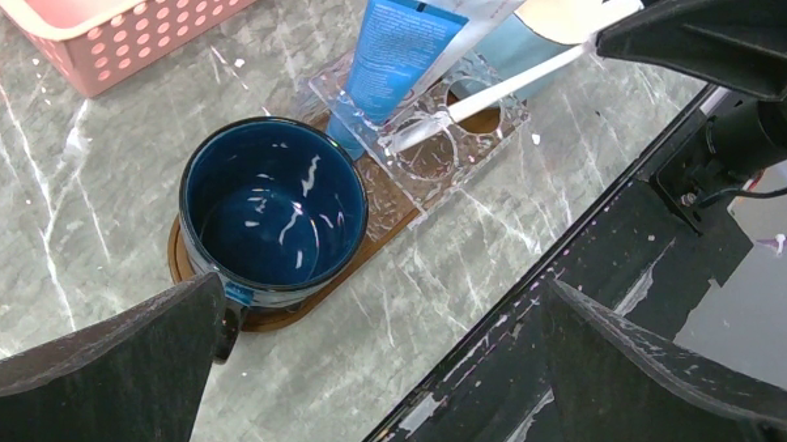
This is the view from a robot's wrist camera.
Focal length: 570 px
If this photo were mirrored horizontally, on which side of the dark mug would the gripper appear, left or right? left
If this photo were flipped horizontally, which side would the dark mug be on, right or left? right
